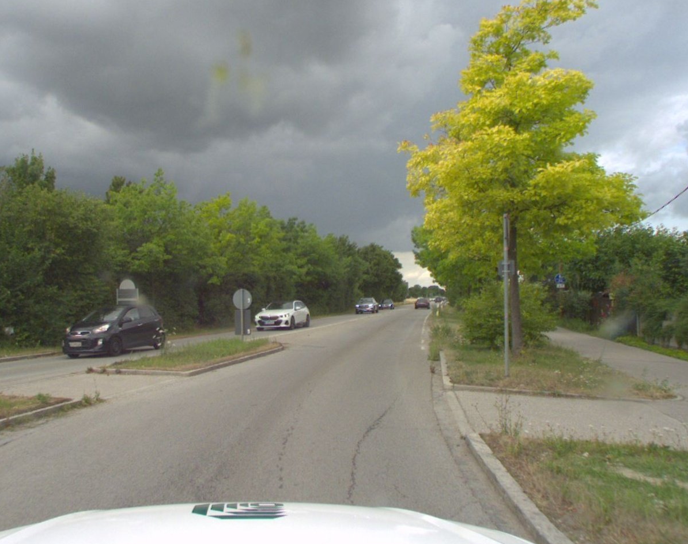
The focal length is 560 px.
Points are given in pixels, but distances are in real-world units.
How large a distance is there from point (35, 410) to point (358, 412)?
4.09 metres

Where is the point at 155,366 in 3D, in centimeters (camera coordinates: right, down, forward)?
(-383, 186, 1065)

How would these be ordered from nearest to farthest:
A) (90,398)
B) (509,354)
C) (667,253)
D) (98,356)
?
(90,398) → (509,354) → (98,356) → (667,253)

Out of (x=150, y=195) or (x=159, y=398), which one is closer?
(x=159, y=398)

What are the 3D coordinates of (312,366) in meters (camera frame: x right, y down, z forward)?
(-0.75, 1.93, 11.51)

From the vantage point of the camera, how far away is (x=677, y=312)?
20851mm

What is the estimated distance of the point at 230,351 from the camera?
13.8 m

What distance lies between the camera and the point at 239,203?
110 feet

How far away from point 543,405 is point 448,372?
2.51 meters

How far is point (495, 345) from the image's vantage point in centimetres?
1557

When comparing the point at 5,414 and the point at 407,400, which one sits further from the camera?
the point at 407,400

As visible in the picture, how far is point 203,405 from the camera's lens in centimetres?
709

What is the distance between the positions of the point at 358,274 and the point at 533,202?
56.0 metres

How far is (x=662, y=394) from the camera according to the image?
9128 millimetres

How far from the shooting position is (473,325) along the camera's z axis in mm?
15527

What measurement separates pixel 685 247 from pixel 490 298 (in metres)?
10.3

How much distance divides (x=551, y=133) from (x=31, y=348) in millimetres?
14466

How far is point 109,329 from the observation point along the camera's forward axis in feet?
47.4

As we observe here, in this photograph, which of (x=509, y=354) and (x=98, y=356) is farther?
(x=98, y=356)

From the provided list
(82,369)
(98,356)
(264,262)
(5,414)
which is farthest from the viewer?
(264,262)

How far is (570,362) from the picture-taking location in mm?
12820

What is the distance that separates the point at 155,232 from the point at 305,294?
27.1 m

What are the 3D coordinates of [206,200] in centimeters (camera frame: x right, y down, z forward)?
(-721, -361, 2784)
